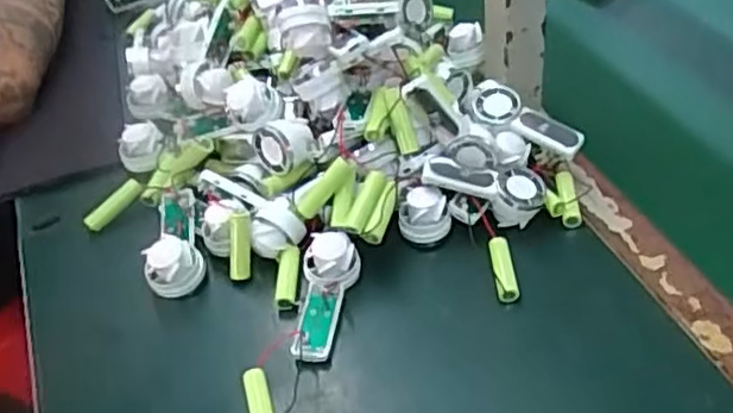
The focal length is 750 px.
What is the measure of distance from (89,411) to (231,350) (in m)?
0.098

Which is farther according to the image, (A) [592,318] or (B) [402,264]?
(B) [402,264]

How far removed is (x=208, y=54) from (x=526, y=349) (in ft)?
1.221

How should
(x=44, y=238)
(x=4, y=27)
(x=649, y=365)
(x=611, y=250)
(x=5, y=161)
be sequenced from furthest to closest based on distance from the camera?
1. (x=5, y=161)
2. (x=4, y=27)
3. (x=44, y=238)
4. (x=611, y=250)
5. (x=649, y=365)

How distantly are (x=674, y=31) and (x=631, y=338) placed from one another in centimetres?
44.4

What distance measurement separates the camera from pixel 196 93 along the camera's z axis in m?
0.636

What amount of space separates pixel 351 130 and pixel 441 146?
7.2 cm

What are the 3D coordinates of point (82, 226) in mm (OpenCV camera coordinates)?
(-233, 16, 647)

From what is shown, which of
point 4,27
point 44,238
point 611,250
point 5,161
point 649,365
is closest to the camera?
point 649,365

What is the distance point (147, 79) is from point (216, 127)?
169 millimetres

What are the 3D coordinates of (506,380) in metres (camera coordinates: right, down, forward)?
(0.091, 0.112, 0.481)

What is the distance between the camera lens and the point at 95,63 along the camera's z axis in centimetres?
95.5

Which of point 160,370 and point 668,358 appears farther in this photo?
point 160,370

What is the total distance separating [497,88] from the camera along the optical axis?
2.041 feet

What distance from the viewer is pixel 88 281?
0.625m

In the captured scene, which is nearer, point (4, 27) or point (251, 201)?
point (251, 201)

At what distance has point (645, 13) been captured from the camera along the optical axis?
2.628 ft

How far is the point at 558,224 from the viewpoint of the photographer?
1.870ft

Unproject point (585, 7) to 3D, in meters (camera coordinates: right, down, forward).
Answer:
(0.258, -0.235, 0.852)

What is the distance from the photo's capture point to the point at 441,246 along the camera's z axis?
22.49 inches

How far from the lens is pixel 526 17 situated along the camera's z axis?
597 millimetres

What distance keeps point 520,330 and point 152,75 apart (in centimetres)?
45.0

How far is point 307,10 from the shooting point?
22.09 inches
